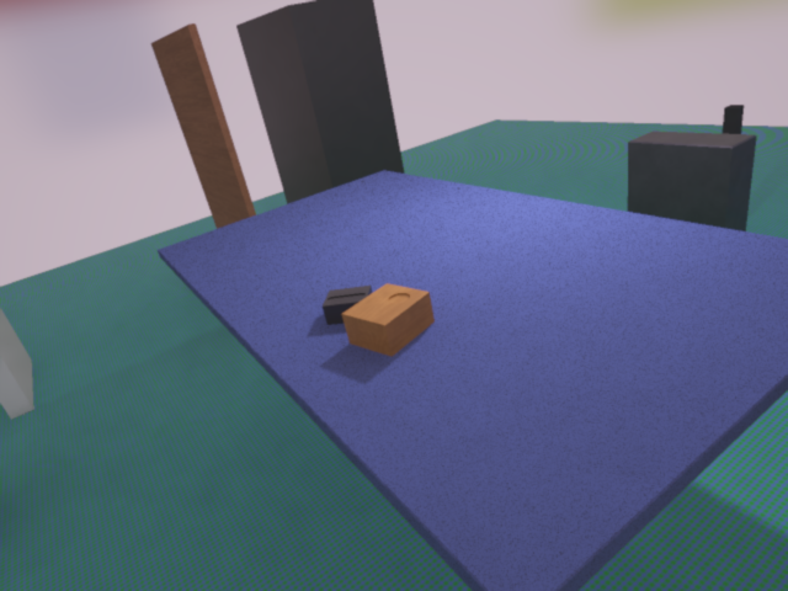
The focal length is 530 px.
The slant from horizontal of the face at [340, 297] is 0 deg.
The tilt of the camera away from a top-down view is 64 deg.
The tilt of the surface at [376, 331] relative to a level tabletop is 90 deg.
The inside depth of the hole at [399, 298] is 0.004 m.
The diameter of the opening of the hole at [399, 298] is 0.039 m.
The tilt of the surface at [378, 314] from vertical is 90 deg.
